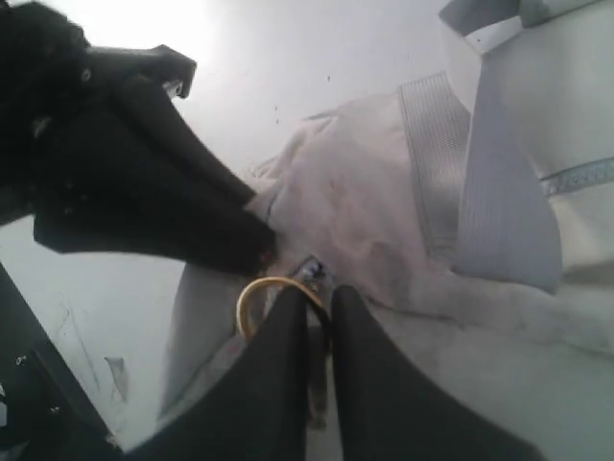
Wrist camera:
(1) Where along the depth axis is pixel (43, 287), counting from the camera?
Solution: about 20.0 inches
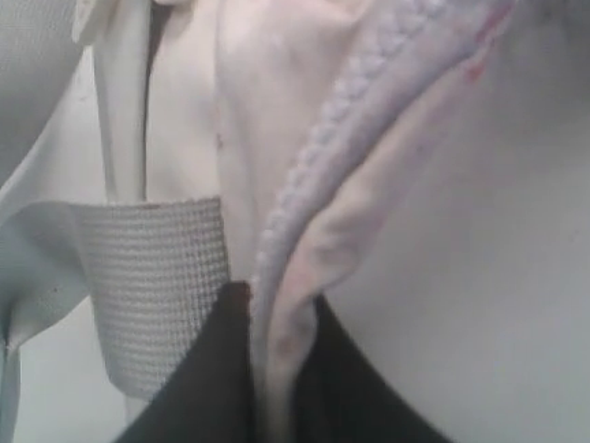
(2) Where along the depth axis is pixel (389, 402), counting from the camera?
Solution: about 3.2 inches
